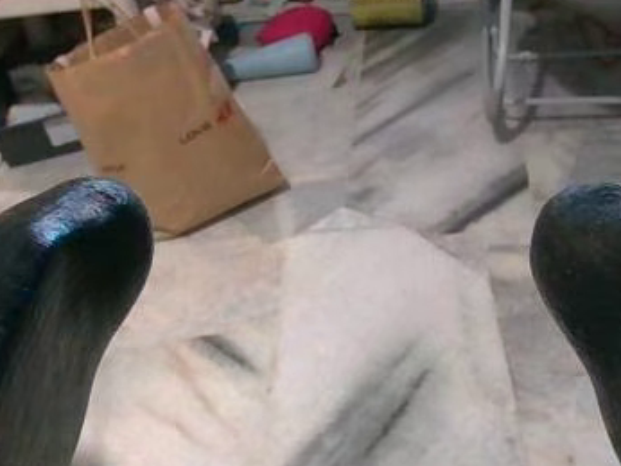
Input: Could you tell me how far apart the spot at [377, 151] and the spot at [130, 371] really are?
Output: roughly 0.60 meters
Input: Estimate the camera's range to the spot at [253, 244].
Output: roughly 1.22 meters
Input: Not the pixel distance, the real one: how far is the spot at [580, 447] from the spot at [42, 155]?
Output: roughly 1.12 meters
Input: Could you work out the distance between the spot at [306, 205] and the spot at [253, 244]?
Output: roughly 0.12 meters
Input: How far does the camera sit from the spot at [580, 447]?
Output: roughly 0.91 meters
